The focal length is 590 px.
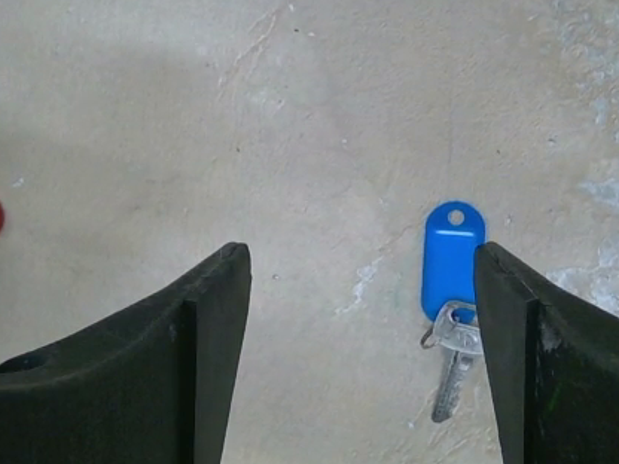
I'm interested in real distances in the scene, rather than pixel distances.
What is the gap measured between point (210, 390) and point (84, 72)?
169 mm

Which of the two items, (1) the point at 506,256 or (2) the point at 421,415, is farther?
(2) the point at 421,415

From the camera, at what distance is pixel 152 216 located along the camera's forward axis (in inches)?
9.59

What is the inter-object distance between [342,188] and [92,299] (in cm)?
12.0

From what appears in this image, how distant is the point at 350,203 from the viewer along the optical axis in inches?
8.74

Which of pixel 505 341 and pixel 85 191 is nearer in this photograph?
pixel 505 341

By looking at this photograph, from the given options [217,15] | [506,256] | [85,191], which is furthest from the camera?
[85,191]

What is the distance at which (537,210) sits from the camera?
0.205 meters

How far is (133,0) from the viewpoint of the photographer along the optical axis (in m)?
0.225

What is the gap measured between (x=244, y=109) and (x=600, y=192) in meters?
0.135

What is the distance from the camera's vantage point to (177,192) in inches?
9.40

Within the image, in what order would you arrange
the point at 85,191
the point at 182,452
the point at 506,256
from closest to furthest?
the point at 182,452, the point at 506,256, the point at 85,191

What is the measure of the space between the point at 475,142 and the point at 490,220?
0.030 m

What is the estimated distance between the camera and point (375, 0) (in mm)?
203

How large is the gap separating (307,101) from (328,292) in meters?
0.074

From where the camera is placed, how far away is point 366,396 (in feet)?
0.782

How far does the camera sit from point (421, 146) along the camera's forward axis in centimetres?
21.1

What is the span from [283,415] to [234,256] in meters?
0.134

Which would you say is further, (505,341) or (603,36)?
(603,36)

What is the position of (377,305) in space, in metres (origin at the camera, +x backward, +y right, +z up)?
(-0.229, 0.027, -0.028)

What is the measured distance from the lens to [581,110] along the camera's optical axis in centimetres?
19.4

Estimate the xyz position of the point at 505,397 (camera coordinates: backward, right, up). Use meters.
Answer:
(-0.118, 0.040, -0.034)

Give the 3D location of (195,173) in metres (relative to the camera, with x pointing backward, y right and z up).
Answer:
(-0.235, -0.044, 0.023)
